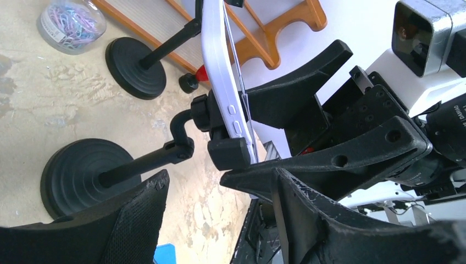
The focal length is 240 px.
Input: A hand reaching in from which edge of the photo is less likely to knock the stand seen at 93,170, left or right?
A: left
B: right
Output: B
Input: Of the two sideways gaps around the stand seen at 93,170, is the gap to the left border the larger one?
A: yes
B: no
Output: B
